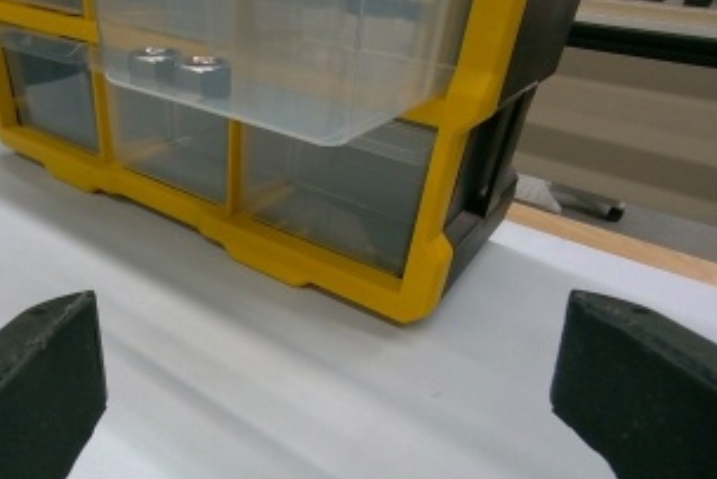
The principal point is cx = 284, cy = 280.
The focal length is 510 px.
**Question:** Give the 3D coordinates of the small nut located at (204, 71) relative to the camera origin, in inches, with the axis convention x right, y down, z forward.
**Answer:** [-1.1, -2.9, 7.1]

